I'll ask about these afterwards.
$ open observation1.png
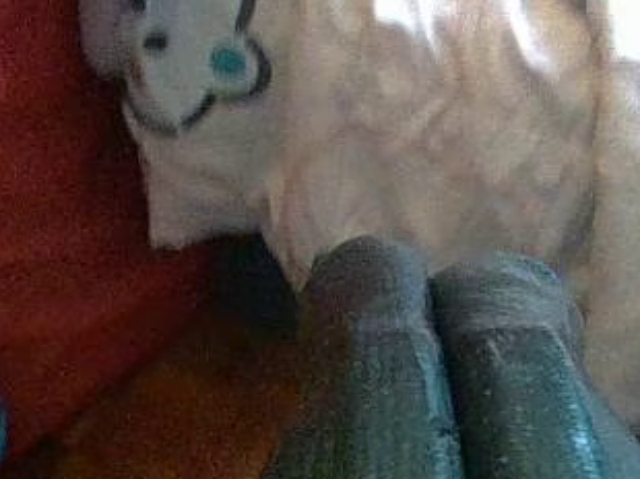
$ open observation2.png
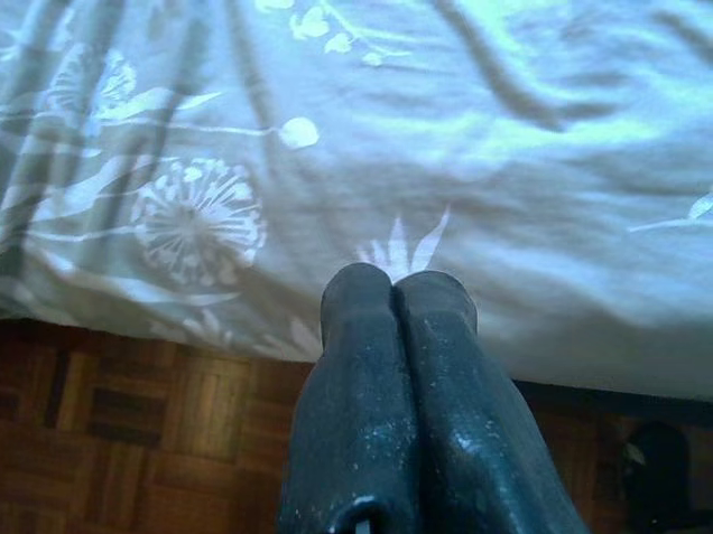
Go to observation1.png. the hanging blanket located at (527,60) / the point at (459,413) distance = 19in.
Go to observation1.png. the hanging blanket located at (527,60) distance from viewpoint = 21in.
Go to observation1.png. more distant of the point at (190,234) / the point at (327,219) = The point at (190,234).
